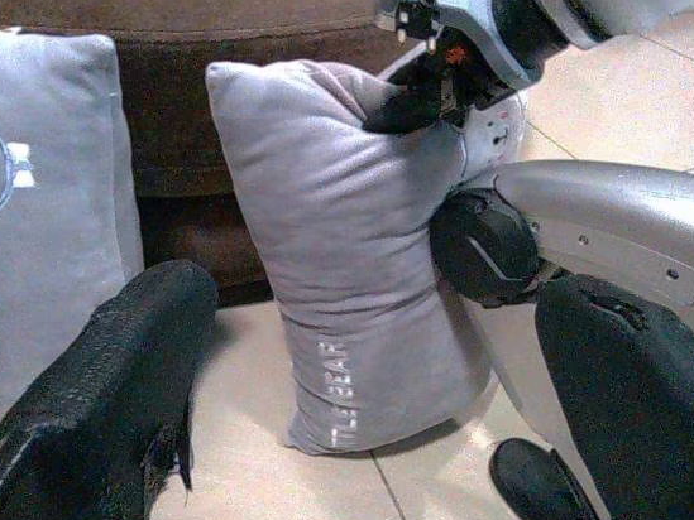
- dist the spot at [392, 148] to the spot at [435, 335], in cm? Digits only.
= 19.1
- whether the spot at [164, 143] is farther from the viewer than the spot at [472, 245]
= Yes
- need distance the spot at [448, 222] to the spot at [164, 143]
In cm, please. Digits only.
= 25.1
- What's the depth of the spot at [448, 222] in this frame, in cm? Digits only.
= 39.2
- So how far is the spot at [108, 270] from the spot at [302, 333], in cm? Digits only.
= 17.4
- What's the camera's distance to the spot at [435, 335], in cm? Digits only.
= 47.1
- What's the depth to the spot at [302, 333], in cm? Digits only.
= 46.8
